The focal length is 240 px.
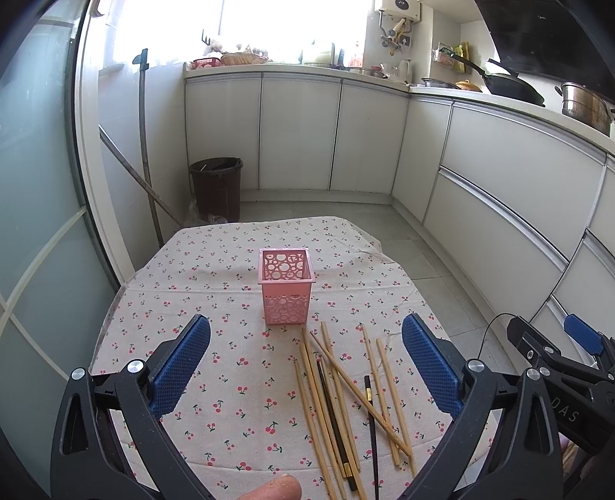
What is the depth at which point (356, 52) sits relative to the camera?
125.7cm

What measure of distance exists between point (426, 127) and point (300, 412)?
123.0 cm

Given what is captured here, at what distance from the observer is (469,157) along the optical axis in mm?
712

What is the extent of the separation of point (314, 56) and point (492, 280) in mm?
1608

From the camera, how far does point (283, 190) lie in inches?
51.15

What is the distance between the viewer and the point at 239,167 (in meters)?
0.97

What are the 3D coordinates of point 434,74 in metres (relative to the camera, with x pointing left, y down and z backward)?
(-0.872, -1.209, -1.099)

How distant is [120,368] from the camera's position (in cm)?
24.6

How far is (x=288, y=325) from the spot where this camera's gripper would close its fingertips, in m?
0.26

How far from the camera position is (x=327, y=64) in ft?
3.90

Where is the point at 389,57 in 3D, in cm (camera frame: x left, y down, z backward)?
(-62.4, -146.1, -125.9)

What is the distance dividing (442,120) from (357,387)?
3.575 ft

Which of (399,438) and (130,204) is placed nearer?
(399,438)

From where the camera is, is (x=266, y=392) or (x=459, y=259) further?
(x=459, y=259)

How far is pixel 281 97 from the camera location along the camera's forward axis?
38.85 inches

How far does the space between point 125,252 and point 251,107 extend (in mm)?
922

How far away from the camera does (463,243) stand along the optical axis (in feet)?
2.65

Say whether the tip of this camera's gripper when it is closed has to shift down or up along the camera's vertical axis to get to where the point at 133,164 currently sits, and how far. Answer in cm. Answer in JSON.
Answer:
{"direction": "up", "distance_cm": 31.8}

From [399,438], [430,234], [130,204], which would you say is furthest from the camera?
[430,234]

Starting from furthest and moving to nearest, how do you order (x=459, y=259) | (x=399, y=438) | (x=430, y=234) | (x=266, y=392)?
(x=430, y=234) → (x=459, y=259) → (x=266, y=392) → (x=399, y=438)

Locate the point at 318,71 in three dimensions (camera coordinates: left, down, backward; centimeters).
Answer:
(-5.7, -88.0, -91.9)

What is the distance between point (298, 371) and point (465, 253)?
2.723 ft

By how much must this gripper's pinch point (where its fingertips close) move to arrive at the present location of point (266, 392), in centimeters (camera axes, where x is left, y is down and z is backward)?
(5.3, 15.1, -14.1)

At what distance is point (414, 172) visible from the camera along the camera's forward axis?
1119mm

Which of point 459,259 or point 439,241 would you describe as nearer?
point 459,259

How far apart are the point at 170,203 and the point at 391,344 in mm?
1010

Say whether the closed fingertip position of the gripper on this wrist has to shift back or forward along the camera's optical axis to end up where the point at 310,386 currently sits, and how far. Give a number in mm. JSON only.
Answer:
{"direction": "forward", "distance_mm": 151}
